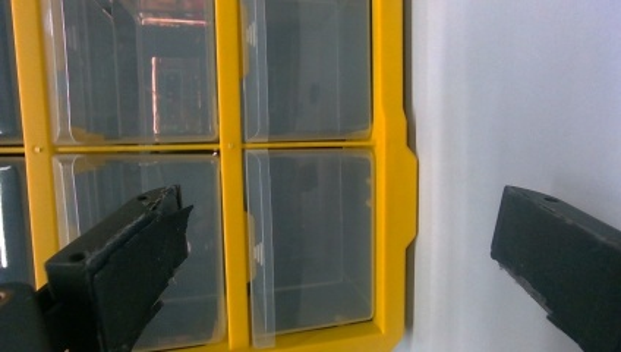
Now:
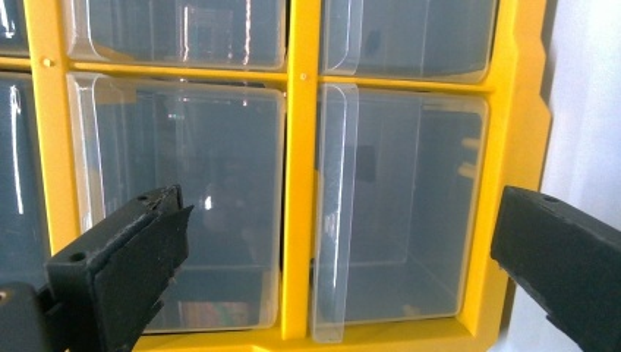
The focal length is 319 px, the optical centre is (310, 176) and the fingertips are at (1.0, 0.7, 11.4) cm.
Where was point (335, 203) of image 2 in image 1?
[260, 235]
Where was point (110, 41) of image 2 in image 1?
[86, 131]
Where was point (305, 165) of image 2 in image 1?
[237, 208]
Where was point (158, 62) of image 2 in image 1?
[123, 141]
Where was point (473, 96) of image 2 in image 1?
[360, 148]
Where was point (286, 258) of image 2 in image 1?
[228, 285]
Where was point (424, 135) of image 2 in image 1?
[332, 178]
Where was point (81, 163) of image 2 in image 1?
[62, 222]
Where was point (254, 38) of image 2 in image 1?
[196, 120]
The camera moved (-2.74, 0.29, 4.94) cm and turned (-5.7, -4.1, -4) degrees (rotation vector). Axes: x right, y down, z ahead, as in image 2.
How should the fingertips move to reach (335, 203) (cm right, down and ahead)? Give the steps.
Same point in image 1: (260, 235)
Lens distortion: small
Corrected for the turn = (260, 235) rotated by (5.7, 4.1, 4) degrees = (281, 200)
Disparity in x = 281 - 335 = -54 px
Pixels from centre = 281 - 310 = -29 px
Depth = (focal length * move right - pixels from centre * move ahead) / disparity = (319 * (-2.74) - (-29) * 4.94) / (-54) = (-874.06 - (-143.26)) / (-54) = -730.8 / (-54) = 13.5 cm
Right of the camera = (x - centre x) * depth / focal length = (335 - 310) * 13.5 / 319 = 1.1 cm
Down from the camera = (y - centre y) * depth / focal length = (203 - 176) * 13.5 / 319 = 1.1 cm
Offset = (right, down, depth) - fingertips = (1.1, 1.1, 13.5) - (1.0, 0.7, 11.4) = (0.1, 0.4, 2.1) cm
Would the fingertips close on that exact spot? no
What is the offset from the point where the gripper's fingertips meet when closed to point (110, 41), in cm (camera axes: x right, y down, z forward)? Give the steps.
Same point in image 1: (86, 131)
Lens distortion: small
Corrected for the turn = (86, 131) rotated by (5.7, 4.1, 4) degrees = (119, 86)
Disparity in y = 86 - 41 = 45 px
Pixels from centre = 86 - 176 = -90 px
Depth = (focal length * move down - pixels from centre * move ahead) / disparity = (319 * 0.29 - (-90) * 4.94) / 45 = (92.51 - (-444.6)) / 45 = 537.11 / 45 = 11.9 cm
Right of the camera = (x - centre x) * depth / focal length = (110 - 310) * 11.9 / 319 = -7.5 cm
Down from the camera = (y - centre y) * depth / focal length = (41 - 176) * 11.9 / 319 = -5.0 cm
Offset = (right, down, depth) - fingertips = (-7.5, -5.0, 11.9) - (1.0, 0.7, 11.4) = (-8.5, -5.7, 0.5) cm
Would the fingertips close on that exact spot? no
